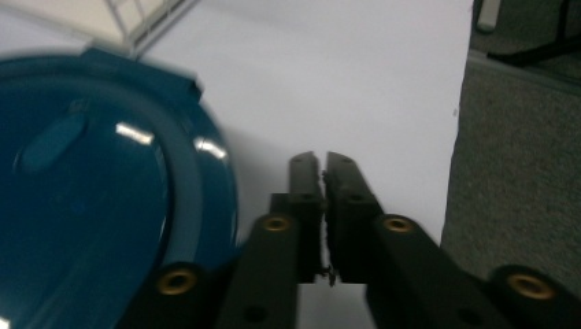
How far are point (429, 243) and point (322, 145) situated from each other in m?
0.125

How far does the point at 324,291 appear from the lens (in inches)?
5.59

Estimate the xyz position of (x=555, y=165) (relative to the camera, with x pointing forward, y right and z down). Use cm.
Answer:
(91.5, 82.3, 0.3)

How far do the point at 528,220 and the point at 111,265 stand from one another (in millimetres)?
1030

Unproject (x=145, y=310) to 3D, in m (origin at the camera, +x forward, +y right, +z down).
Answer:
(0.050, -0.024, 0.025)

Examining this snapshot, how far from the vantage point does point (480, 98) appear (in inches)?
41.20

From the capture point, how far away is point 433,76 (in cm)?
21.9

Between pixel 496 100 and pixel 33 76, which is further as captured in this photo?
pixel 496 100

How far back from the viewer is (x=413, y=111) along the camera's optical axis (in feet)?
0.658

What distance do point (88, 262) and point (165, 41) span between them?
18.9cm

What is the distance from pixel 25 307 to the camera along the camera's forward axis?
0.084 meters

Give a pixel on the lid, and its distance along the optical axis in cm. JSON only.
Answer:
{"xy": [103, 206], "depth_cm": 9.6}

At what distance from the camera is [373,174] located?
0.574ft

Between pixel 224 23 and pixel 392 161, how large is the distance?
0.173m

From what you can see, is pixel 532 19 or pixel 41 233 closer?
pixel 41 233

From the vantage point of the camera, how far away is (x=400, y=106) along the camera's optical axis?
0.203m

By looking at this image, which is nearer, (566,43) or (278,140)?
(278,140)

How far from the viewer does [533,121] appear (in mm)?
1001
